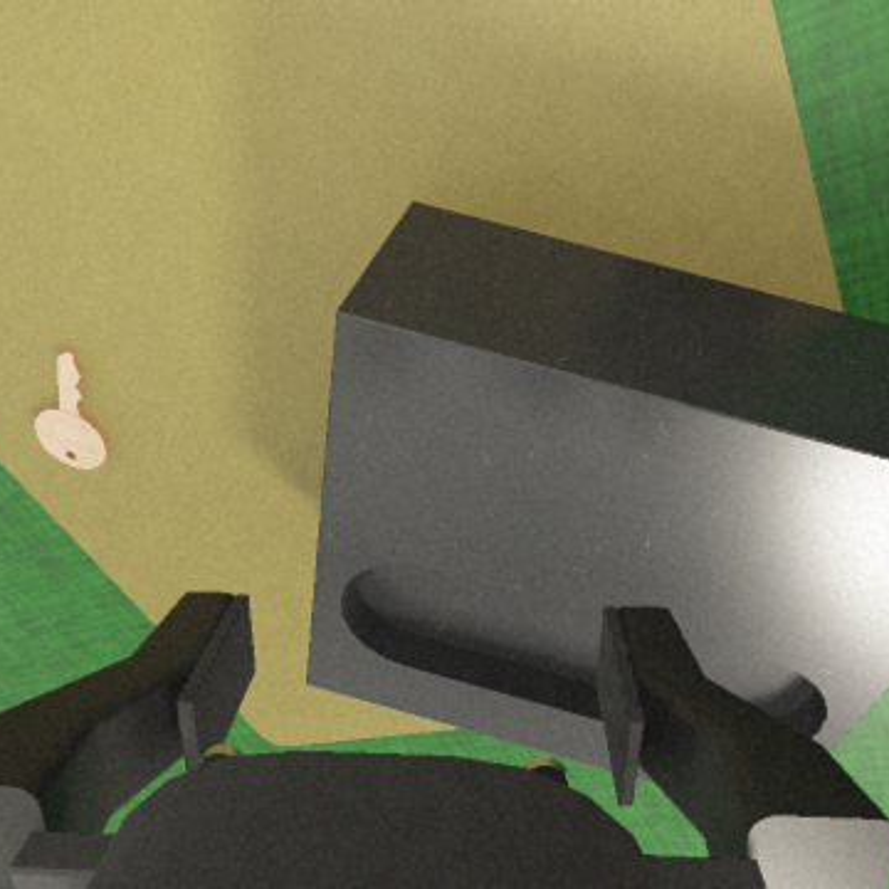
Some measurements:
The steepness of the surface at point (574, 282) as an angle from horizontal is 90°.
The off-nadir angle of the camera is 40°.
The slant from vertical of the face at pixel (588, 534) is 90°.
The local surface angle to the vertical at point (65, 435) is 90°.
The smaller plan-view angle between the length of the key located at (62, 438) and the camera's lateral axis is 89°.
